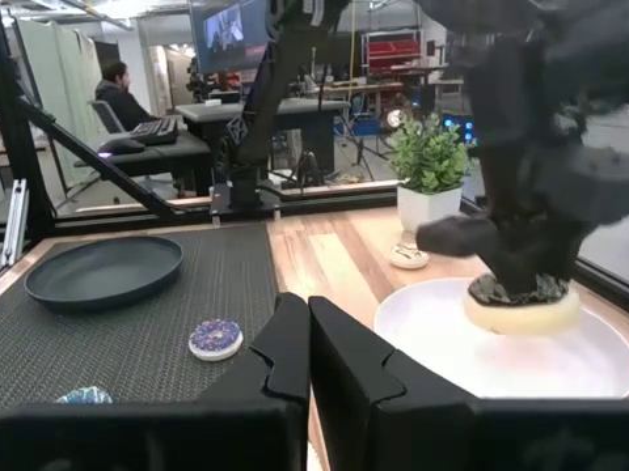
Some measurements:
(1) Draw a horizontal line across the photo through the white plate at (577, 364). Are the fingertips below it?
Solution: no
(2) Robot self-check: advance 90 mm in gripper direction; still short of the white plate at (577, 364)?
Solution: yes
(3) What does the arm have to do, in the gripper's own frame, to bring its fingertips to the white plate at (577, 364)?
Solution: right: 9.2 in, down: 6.0 in, forward: 7.2 in
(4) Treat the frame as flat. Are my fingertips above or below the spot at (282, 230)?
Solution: below
